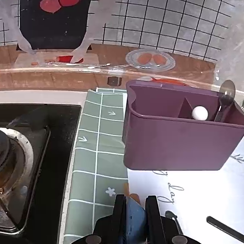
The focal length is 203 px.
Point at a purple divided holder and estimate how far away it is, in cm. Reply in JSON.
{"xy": [180, 136], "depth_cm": 26.6}
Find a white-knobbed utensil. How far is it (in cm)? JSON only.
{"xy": [199, 113], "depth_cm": 25.0}
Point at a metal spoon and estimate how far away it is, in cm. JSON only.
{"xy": [226, 97], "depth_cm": 31.2}
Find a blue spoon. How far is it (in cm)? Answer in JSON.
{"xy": [134, 223], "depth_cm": 10.6}
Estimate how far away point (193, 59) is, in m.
0.443
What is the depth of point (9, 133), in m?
0.313
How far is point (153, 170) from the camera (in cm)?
31.6
